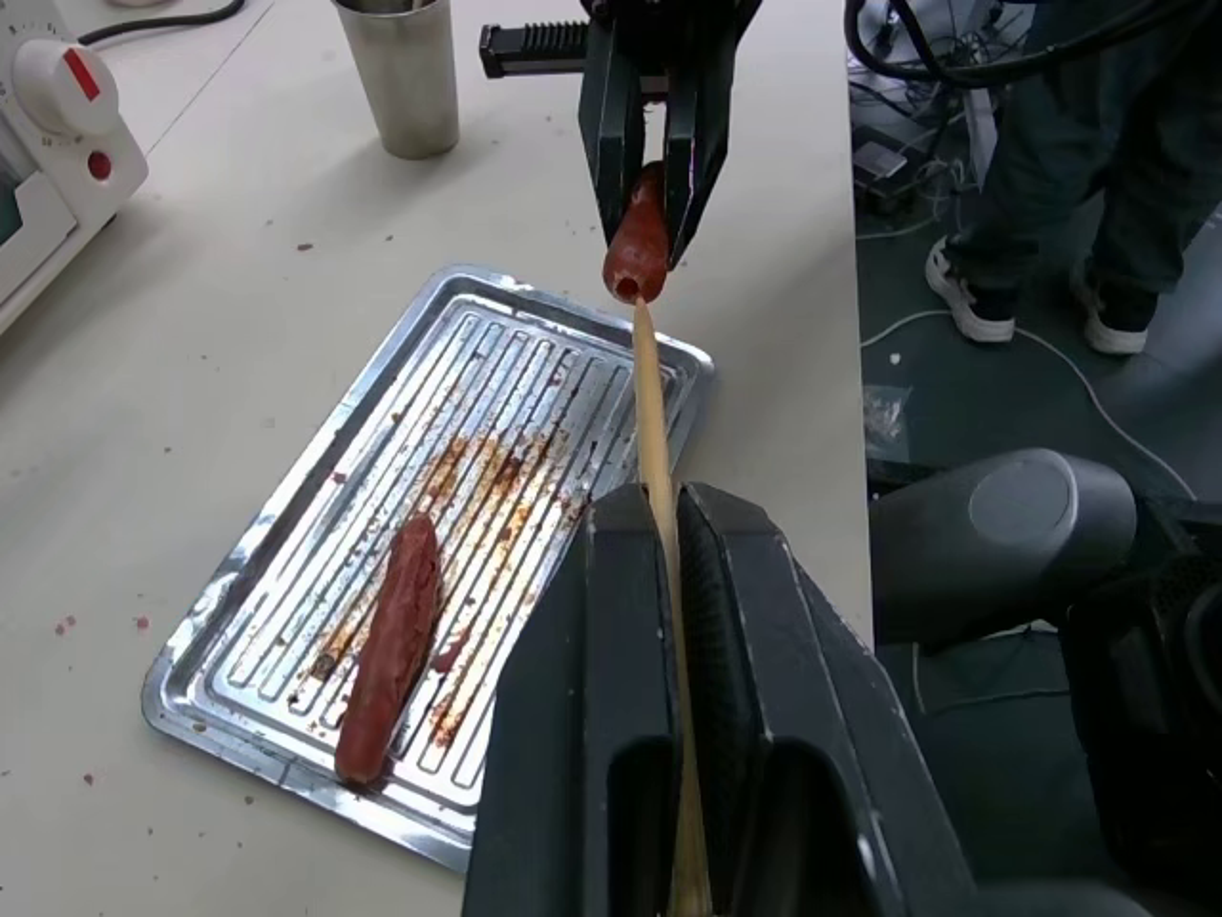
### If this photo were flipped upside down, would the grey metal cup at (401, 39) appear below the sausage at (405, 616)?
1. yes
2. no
1. yes

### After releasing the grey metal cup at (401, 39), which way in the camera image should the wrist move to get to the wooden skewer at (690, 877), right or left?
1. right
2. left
1. right

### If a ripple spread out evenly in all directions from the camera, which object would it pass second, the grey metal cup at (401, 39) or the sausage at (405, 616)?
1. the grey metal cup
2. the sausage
1. the grey metal cup

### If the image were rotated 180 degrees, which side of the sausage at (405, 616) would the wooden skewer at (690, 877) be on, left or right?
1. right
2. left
2. left

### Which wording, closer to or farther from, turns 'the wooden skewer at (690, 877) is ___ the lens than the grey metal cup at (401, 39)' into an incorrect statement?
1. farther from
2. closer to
1. farther from

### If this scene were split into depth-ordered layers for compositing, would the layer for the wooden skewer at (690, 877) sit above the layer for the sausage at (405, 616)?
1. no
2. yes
2. yes

